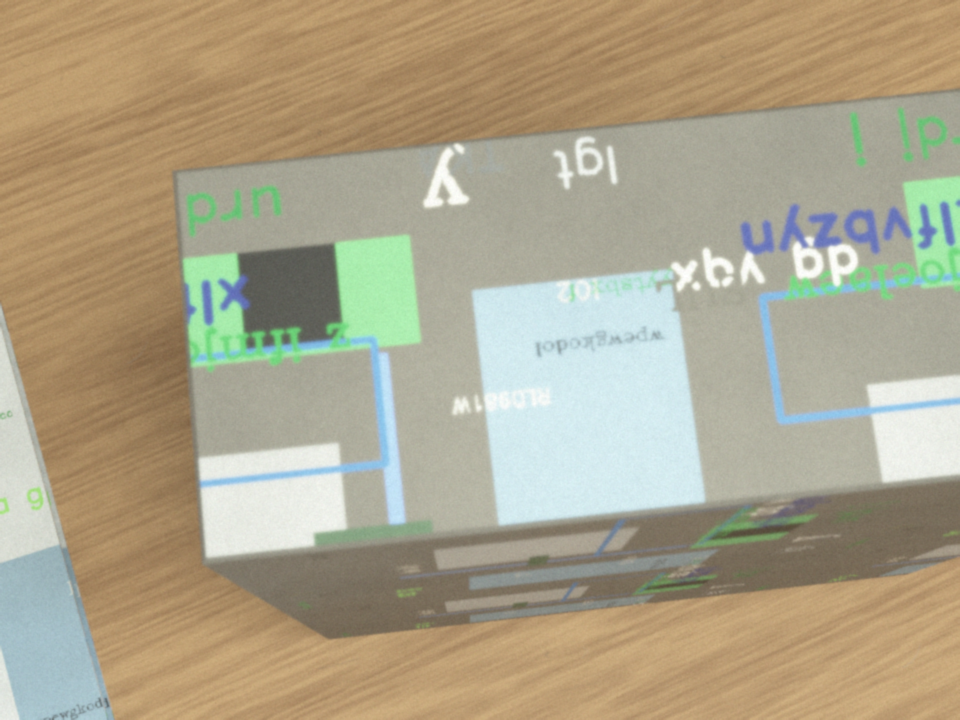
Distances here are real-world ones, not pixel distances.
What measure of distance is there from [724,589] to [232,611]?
13.0 centimetres

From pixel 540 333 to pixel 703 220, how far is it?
0.097 feet

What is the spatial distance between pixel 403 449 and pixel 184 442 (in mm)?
229

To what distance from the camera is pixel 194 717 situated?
439mm

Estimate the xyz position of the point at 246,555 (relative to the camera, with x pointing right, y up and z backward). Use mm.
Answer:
(-33, -27, -234)

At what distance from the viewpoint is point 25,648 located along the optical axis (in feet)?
1.42

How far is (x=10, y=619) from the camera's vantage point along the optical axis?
0.43m

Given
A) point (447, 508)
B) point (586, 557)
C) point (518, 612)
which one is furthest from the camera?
point (518, 612)

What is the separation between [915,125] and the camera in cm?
24.8

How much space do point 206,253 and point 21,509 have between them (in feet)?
0.73

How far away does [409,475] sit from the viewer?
9.29 inches

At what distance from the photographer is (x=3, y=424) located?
0.45 metres

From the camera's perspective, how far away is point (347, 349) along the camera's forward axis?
0.787ft

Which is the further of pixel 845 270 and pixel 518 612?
pixel 518 612

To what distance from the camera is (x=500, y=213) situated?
0.24 meters

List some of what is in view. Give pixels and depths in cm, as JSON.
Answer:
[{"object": "box", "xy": [578, 364], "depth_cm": 24.0}]

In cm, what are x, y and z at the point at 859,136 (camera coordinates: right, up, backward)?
(5.6, 3.3, -24.7)

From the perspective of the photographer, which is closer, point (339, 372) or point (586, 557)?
point (339, 372)
